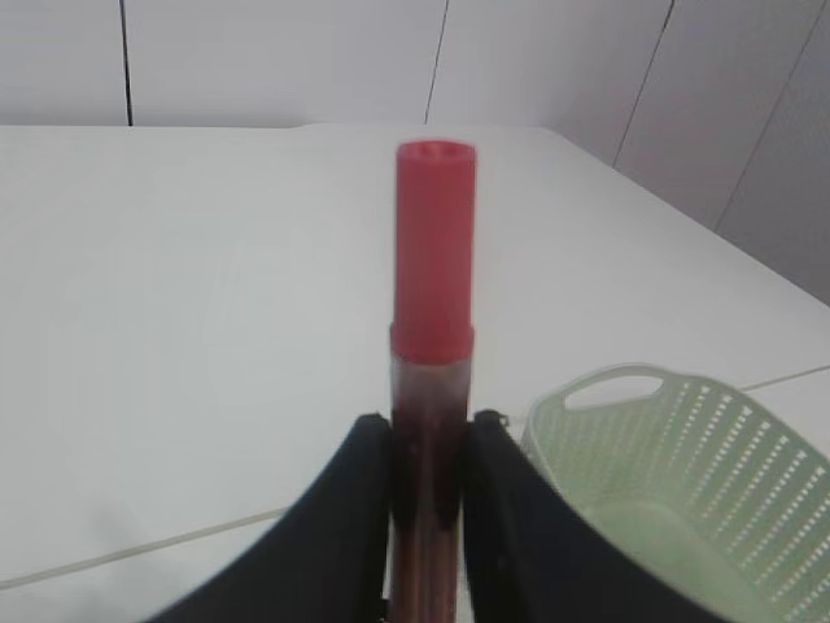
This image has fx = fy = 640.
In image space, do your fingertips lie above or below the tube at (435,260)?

In the photo, the fingertips are below the tube at (435,260).

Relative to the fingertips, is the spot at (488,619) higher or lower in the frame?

In the frame, the spot at (488,619) appears lower than the fingertips.

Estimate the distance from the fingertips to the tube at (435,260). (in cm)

4.4cm, roughly.

